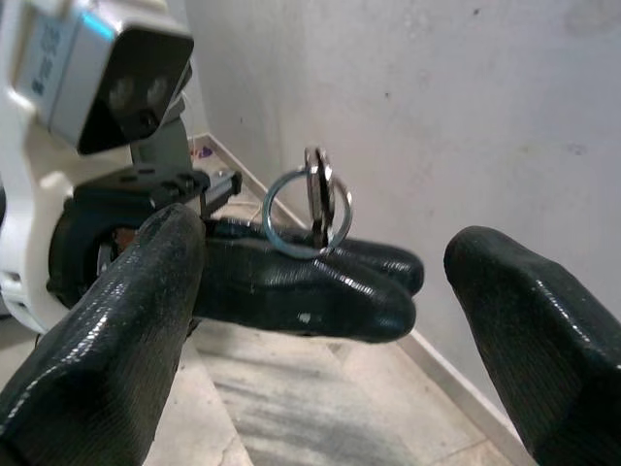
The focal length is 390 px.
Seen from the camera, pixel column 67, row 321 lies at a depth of 6.1 centimeters.
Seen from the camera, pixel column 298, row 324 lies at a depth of 11.3 centimeters.
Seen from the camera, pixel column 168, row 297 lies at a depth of 7.3 centimeters.
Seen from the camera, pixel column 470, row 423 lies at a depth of 89.6 centimeters.
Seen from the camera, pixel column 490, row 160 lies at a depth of 67.6 centimeters.
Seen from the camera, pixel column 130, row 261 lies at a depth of 7.3 centimeters.
